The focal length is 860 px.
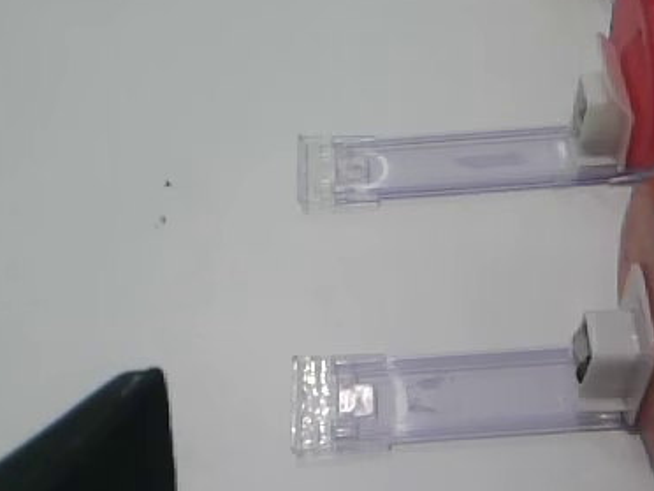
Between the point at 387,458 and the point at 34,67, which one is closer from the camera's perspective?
the point at 387,458

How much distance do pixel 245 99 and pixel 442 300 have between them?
15.1 centimetres

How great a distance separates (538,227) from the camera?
1.209 ft

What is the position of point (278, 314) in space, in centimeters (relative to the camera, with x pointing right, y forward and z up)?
(-2.0, 36.3, -2.8)

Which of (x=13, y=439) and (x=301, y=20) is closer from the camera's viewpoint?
(x=13, y=439)

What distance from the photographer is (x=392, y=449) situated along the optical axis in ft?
1.067

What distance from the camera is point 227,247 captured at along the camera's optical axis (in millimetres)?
385

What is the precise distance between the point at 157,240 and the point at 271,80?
10.4 centimetres

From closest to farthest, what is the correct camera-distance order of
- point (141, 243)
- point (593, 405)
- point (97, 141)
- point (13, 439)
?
1. point (593, 405)
2. point (13, 439)
3. point (141, 243)
4. point (97, 141)

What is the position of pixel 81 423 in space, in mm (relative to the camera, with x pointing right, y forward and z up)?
(-28, 105, -20)

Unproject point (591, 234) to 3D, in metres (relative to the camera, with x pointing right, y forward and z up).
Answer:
(0.114, 0.363, 0.004)

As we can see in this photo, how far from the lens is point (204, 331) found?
0.364m

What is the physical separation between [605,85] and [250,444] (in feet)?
0.669

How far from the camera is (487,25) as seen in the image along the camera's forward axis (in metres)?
0.440

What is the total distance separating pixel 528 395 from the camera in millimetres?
327

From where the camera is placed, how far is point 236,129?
1.385 feet

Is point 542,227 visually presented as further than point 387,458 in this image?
Yes

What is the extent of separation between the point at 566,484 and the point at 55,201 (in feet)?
0.843

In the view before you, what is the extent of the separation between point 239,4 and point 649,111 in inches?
9.42

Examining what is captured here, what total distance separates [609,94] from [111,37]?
265 millimetres

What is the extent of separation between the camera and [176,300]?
37.4 centimetres

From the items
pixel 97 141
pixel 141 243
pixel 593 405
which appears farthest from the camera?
pixel 97 141

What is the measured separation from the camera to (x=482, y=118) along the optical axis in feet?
1.331
